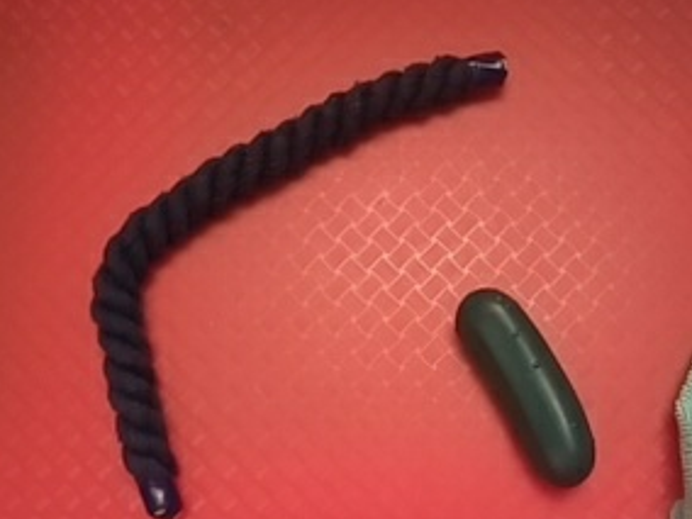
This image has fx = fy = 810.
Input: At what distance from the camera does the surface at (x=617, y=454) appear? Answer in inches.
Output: The surface at (x=617, y=454) sits about 11.0 inches away.
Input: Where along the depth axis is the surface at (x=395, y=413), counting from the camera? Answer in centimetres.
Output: Its depth is about 29.0 centimetres.
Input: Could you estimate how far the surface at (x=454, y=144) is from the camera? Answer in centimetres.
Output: The camera is 31.3 centimetres from the surface at (x=454, y=144).
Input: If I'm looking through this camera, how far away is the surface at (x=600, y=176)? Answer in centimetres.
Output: 30.6 centimetres.
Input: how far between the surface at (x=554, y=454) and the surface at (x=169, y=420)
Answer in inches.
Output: I get 5.5 inches.
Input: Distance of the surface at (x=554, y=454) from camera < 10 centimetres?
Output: No.
